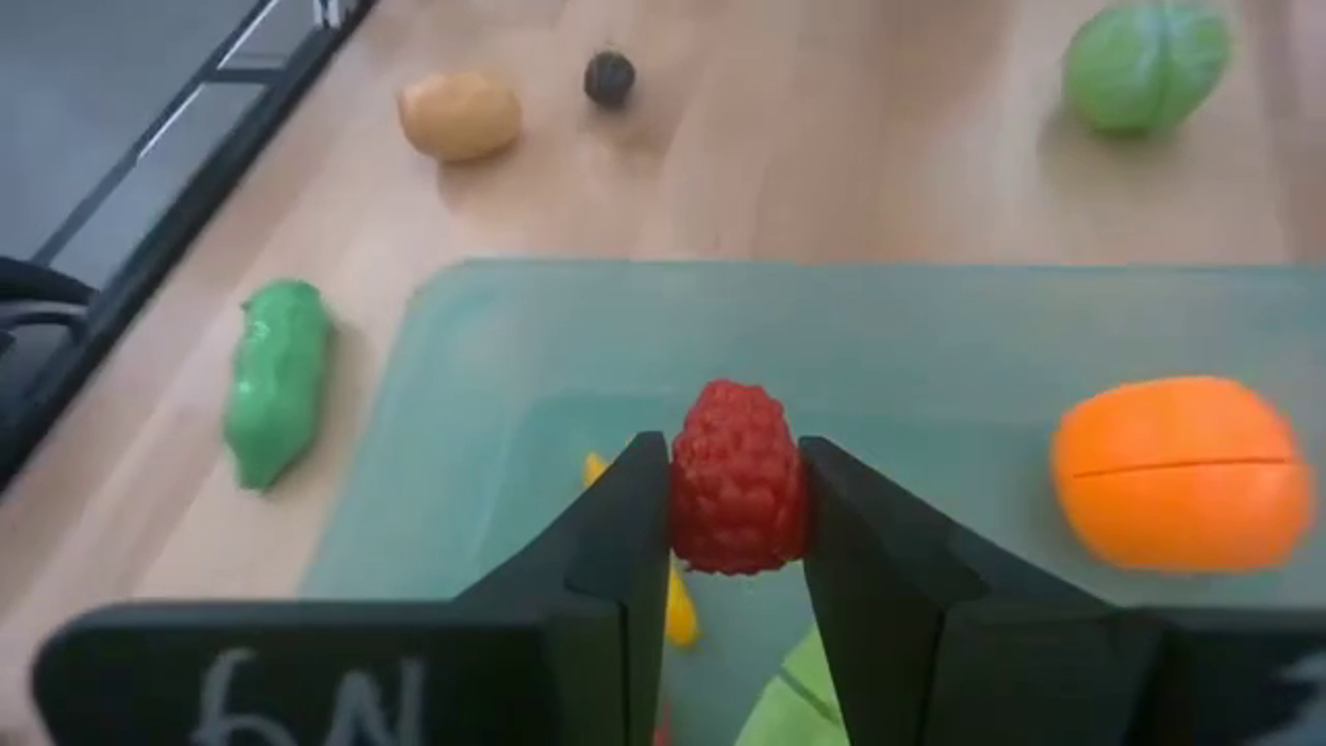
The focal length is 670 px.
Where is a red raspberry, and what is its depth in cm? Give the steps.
Location: (738, 475)
Edges: (738, 384), (738, 572)
Apparent size = 572 − 384 = 188 px
Physical size ≈ 2.8 cm
Depth = focal length × physical size ÷ apparent size = 670 × 2.8 ÷ 188 = 10.0 cm
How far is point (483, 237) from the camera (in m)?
0.305
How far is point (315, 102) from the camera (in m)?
0.388
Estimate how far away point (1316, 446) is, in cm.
19.8
